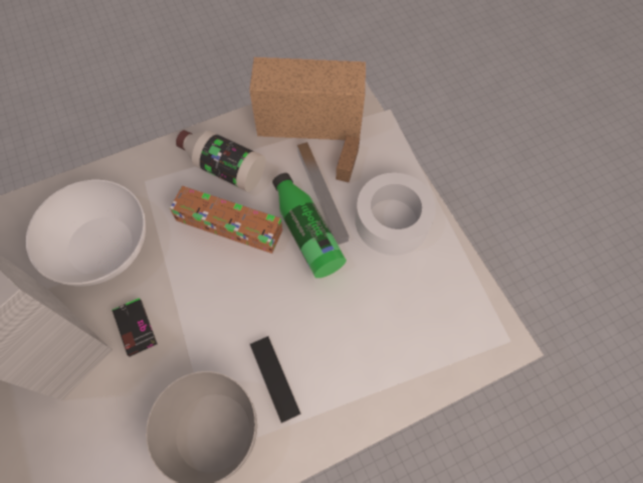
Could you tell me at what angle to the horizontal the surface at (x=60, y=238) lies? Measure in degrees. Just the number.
45
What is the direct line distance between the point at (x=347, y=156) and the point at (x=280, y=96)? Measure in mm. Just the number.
137
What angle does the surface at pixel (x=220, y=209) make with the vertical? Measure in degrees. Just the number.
90
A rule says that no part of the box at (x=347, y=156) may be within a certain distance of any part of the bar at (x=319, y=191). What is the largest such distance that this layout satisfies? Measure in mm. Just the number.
21
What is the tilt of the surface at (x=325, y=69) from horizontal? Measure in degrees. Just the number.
0
